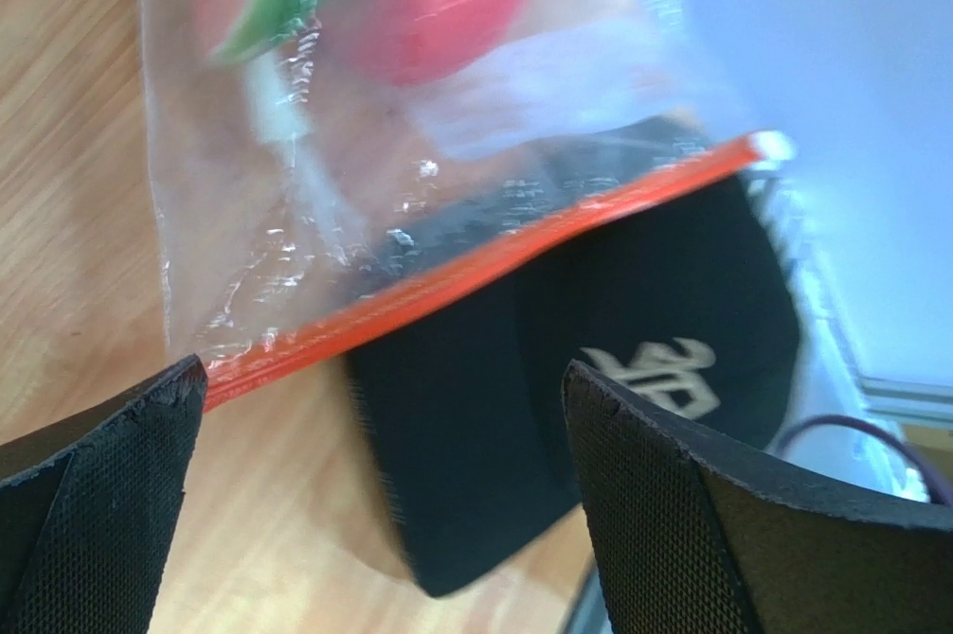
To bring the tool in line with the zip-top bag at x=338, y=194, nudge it left.
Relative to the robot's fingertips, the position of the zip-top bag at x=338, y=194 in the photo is higher.
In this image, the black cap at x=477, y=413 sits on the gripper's right.
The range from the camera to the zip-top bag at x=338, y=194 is 23.0 cm.
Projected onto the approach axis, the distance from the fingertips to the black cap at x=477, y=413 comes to 3.7 cm.
